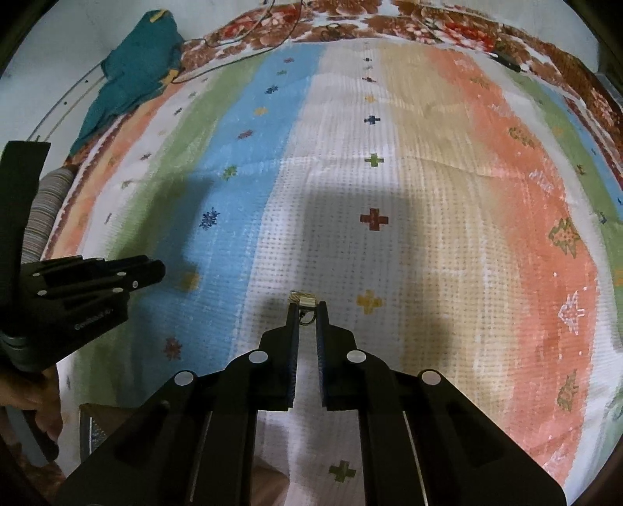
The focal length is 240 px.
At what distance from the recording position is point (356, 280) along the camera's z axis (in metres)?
0.151

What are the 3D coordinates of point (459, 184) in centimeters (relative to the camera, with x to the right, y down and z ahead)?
(12.1, -5.8, 16.3)

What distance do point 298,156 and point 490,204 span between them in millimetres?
175

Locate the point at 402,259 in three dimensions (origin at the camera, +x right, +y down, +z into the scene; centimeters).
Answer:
(6.1, 0.3, 15.0)

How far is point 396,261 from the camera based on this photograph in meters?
0.150

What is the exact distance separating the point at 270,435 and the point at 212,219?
17.9 cm

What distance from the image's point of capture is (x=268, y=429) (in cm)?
12.2

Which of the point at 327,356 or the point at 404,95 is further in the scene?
the point at 404,95

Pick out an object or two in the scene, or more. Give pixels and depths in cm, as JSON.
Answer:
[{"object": "small earring", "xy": [302, 299], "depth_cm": 12.5}]

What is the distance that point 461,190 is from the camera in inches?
6.30

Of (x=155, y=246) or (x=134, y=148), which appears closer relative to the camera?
(x=155, y=246)

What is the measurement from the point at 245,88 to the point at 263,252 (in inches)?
11.95

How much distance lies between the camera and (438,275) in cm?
14.1

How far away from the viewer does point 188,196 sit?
0.223 m

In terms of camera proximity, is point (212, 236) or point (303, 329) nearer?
point (303, 329)

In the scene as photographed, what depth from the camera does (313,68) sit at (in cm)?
29.8

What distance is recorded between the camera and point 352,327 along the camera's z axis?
0.458 feet

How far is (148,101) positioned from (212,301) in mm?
646
